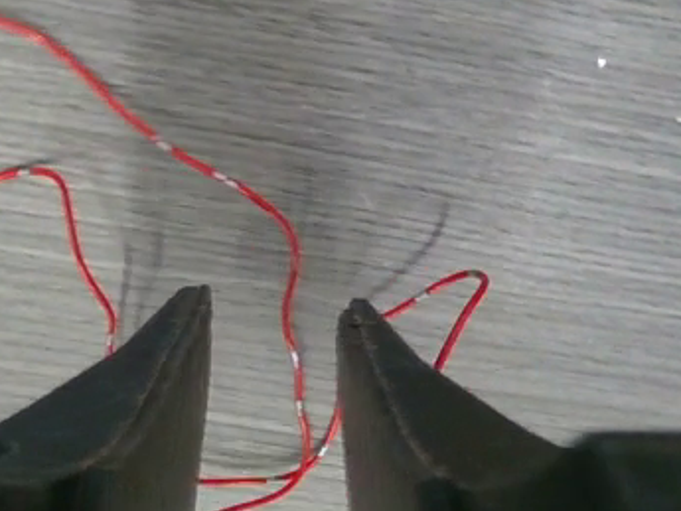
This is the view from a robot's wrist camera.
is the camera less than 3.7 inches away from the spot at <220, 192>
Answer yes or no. no
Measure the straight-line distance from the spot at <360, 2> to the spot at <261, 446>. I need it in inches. 4.1 inches
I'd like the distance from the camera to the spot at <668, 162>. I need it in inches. 6.3 inches
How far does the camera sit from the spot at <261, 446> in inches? 7.3 inches
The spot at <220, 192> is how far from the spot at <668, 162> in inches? 3.6 inches
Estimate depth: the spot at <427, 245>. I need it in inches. 6.5 inches
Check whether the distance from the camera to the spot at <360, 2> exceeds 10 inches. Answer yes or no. no
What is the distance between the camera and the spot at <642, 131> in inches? 6.1 inches
